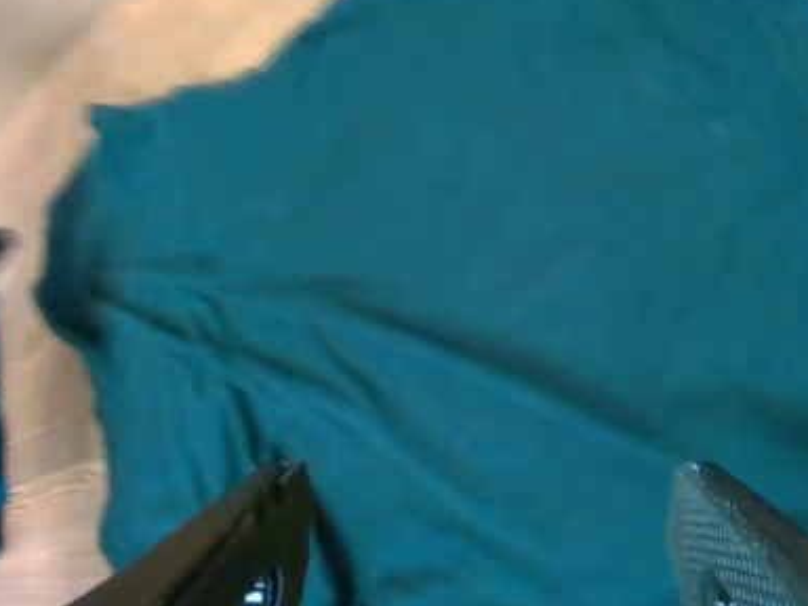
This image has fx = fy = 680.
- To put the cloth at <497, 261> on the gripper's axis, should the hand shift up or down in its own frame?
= down
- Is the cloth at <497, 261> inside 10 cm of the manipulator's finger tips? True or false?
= false
